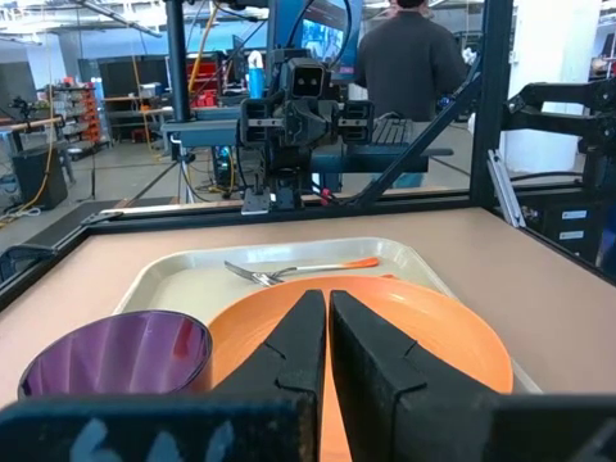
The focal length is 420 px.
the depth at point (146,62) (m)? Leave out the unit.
4.708

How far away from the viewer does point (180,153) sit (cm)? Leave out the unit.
125.6

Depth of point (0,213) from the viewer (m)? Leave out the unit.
3.711

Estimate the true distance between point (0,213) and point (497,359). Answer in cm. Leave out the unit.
454.4

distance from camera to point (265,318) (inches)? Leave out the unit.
16.4

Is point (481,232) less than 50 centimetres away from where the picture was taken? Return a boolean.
False

